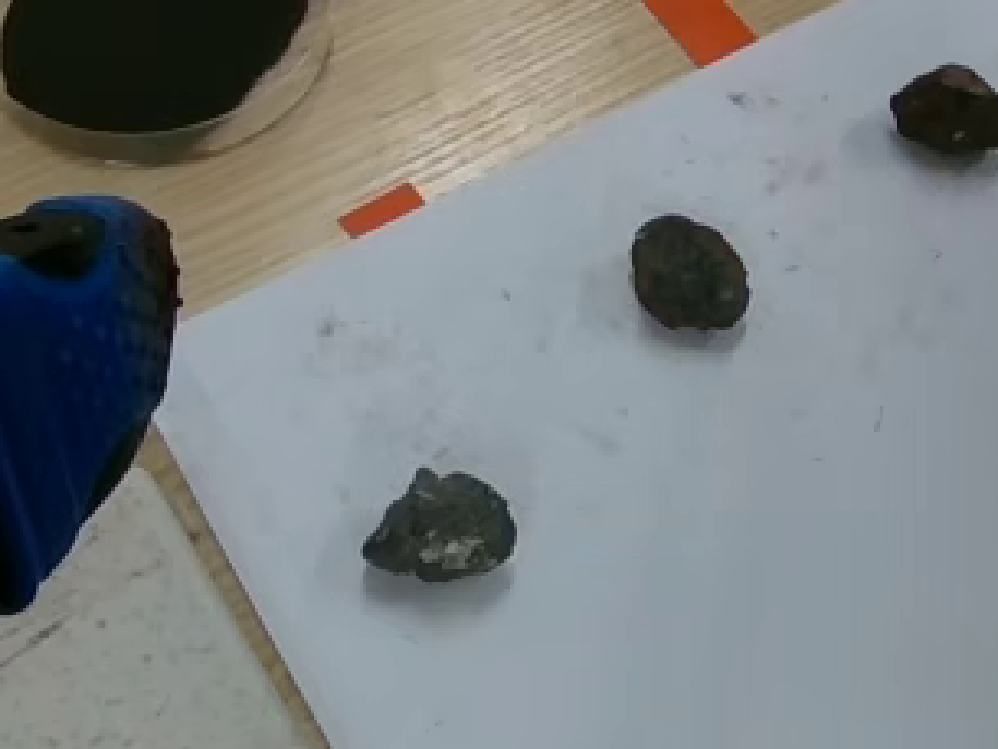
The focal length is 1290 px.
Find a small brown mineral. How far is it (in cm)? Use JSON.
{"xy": [688, 273], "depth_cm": 28.4}
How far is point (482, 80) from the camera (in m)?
0.326
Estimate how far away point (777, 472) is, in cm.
28.0
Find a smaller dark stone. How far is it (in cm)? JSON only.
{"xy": [449, 528], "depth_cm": 24.8}
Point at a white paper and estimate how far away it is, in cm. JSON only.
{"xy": [898, 655], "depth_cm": 26.2}
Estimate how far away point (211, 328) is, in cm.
28.3
